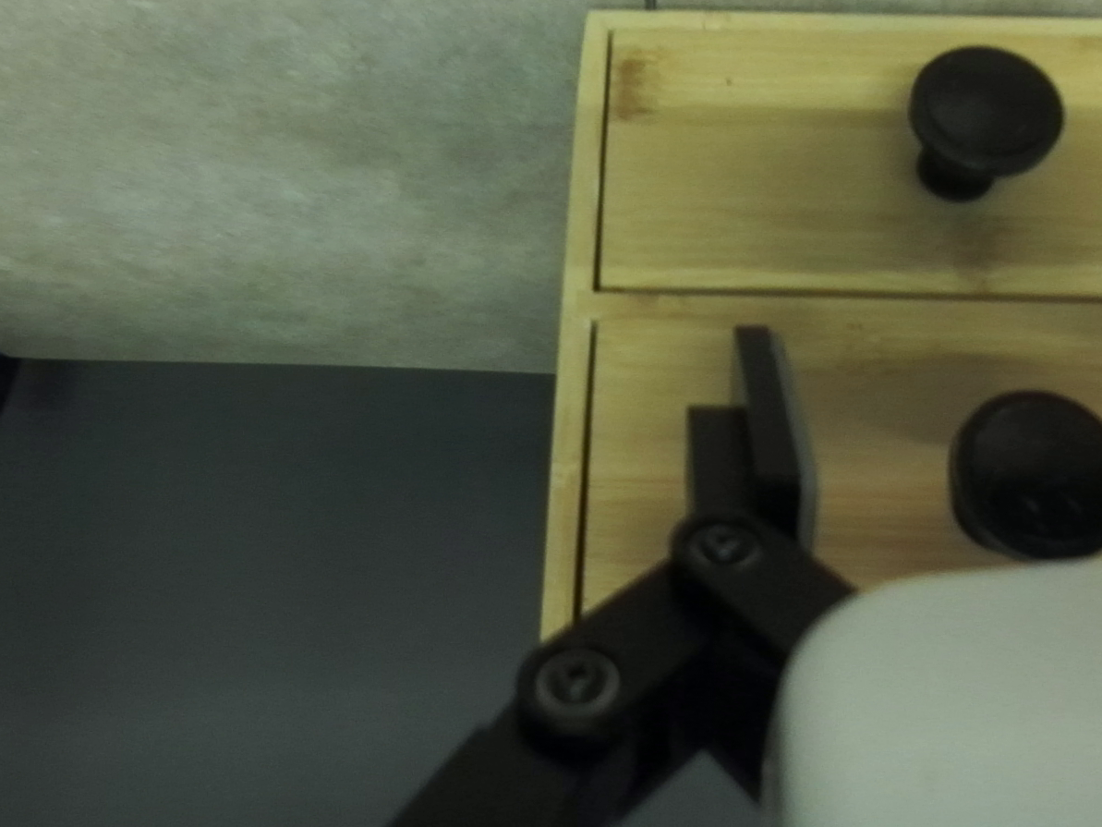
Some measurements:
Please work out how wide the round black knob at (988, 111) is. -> roughly 0.031m
